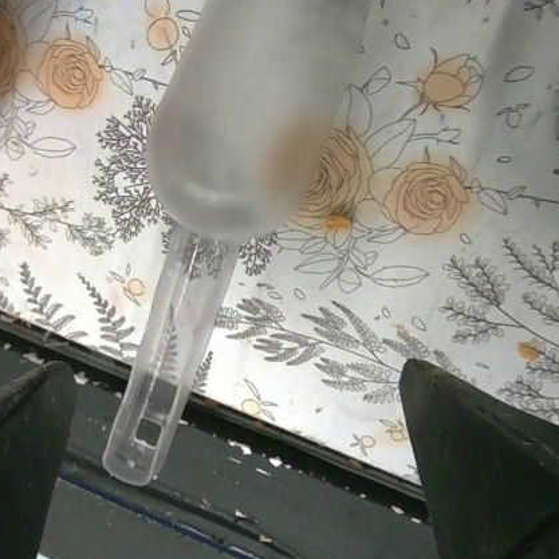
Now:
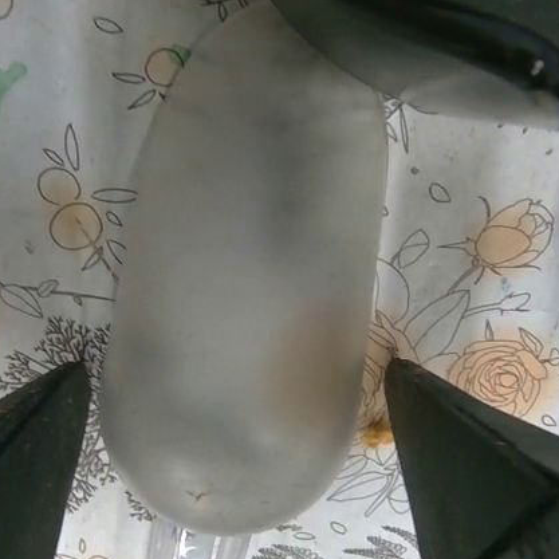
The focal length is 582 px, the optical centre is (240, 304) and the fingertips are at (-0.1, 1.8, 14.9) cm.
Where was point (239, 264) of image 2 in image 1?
[254, 67]
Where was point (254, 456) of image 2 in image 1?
[240, 190]
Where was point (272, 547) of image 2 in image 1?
[251, 299]
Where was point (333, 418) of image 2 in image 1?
[294, 185]
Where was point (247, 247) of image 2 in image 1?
[262, 57]
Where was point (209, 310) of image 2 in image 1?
[229, 94]
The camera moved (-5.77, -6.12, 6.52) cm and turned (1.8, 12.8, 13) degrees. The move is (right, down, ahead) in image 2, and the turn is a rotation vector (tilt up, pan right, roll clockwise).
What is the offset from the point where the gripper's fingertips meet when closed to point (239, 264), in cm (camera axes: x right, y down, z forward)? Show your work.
Same point in image 1: (254, 67)
Lens distortion: small
With the camera's turn undone = (254, 67) rotated by (-1.8, -12.8, -13) degrees = (71, 99)
Disparity in x = 71 - 239 = -168 px
Pixels from centre = 71 - 240 = -169 px
Depth = (focal length × move right - pixels from centre × move ahead) / disparity = (582 × (-5.77) - (-169) × 6.52) / (-168) = (-3358.14 - (-1101.88)) / (-168) = -2256.26 / (-168) = 13.4 cm
Right of the camera = (x - centre x) × depth / focal length = (239 - 240) × 13.4 / 582 = 0.0 cm
Down from the camera = (y - centre y) × depth / focal length = (264 - 304) × 13.4 / 582 = -0.9 cm
Offset = (right, down, depth) - fingertips = (0.0, -0.9, 13.4) - (-0.1, 1.8, 14.9) = (0.1, -2.7, -1.5) cm
Between the fingers? no
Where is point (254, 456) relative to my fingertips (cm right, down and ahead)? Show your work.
Same point in image 1: (240, 190)
Lens distortion: small
With the camera's turn undone = (240, 190) rotated by (-1.8, -12.8, -13) degrees = (85, 224)
Disparity in y = 224 - 456 = -232 px
Pixels from centre = 224 - 304 = -80 px
Depth = (focal length × move down - pixels from centre × move ahead) / disparity = (582 × (-6.12) - (-80) × 6.52) / (-232) = (-3561.84 - (-521.6)) / (-232) = -3040.24 / (-232) = 13.1 cm
Right of the camera = (x - centre x) × depth / focal length = (254 - 240) × 13.1 / 582 = 0.3 cm
Down from the camera = (y - centre y) × depth / focal length = (456 - 304) × 13.1 / 582 = 3.4 cm
Offset = (right, down, depth) - fingertips = (0.3, 3.4, 13.1) - (-0.1, 1.8, 14.9) = (0.4, 1.6, -1.8) cm
Between the fingers? yes
